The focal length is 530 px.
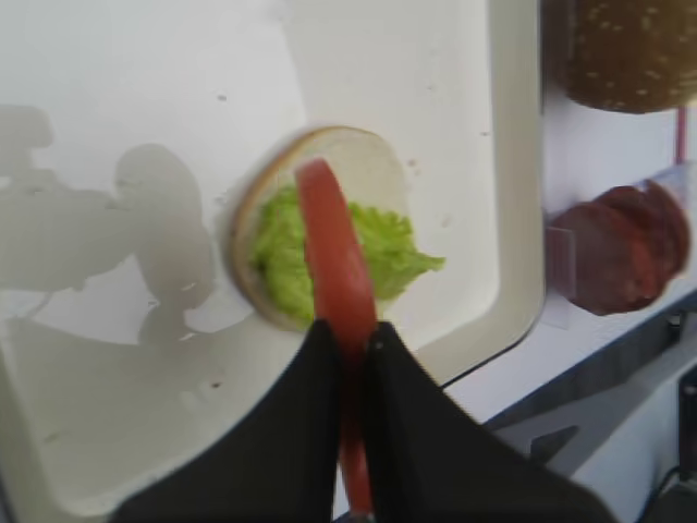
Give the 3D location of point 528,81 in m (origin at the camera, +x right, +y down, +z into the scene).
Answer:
(0.088, -0.077, 0.265)

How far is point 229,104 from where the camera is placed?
206mm

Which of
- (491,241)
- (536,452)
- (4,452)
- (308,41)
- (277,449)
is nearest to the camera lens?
(277,449)

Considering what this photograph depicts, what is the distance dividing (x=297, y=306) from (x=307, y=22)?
0.376ft

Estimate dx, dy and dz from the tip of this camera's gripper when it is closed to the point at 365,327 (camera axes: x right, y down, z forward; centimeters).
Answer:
(0.2, -1.0, -1.3)

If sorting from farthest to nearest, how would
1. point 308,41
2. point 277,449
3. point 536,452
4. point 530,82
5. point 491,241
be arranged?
point 536,452
point 491,241
point 530,82
point 308,41
point 277,449

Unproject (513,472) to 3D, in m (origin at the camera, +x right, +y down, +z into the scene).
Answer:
(0.019, 0.027, 0.062)

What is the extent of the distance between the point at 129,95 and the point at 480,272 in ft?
0.658

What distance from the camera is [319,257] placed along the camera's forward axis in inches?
4.22

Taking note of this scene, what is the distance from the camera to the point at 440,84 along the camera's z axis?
0.852ft

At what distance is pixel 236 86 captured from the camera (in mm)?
206

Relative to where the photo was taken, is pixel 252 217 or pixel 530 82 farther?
pixel 530 82

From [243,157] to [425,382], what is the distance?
146mm

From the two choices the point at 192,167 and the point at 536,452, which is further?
the point at 536,452

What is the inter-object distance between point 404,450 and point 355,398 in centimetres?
4.4

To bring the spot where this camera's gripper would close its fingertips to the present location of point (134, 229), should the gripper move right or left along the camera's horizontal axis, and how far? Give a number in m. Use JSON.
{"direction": "left", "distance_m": 0.079}

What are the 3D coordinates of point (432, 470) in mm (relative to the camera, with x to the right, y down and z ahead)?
(10, 27, 63)

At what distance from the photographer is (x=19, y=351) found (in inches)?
7.14

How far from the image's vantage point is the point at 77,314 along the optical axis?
7.47 inches

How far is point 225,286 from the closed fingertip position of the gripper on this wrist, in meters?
0.110

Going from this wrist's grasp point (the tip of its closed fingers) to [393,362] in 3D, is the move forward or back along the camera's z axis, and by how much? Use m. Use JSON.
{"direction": "back", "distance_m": 0.026}

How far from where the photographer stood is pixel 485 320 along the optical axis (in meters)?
0.301

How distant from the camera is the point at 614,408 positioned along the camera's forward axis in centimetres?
41.0

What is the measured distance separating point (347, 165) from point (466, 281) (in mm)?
114

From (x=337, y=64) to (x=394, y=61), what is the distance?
31mm

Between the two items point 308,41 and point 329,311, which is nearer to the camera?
point 329,311

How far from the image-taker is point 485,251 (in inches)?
11.76
